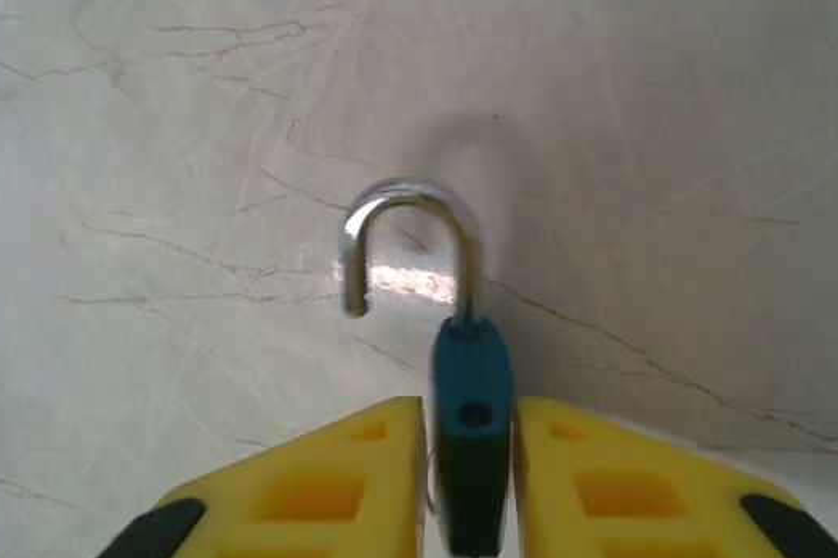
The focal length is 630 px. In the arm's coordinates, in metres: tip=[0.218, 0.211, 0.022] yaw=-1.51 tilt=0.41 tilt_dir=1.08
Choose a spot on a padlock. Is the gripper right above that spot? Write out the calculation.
Padlock: pixel (470, 422)
Going straight down, the gripper lands at: (468, 430)
Error right in the image ~ 0.002 m
Error up in the image ~ 0.007 m
Image right, in the arm's axes = (cos(yaw), sin(yaw)) = (cos(-1.51), sin(-1.51)) = (0.061, -0.998)
Image up, in the arm's axes = (-sin(yaw), cos(yaw)) = (0.998, 0.061)
Move = error right * image right + error up * image up = 0.002 * (0.061, -0.998) + 0.007 * (0.998, 0.061) = (0.007, -0.002) m
New position = tip + move = (0.218, 0.211) + (0.007, -0.002) = (0.225, 0.209) m
Length of the move = sqrt(0.007**2 + (-0.002)**2) = 0.007 m
Lined up (within 0.02 m)? 0.007 < 0.02, so yes
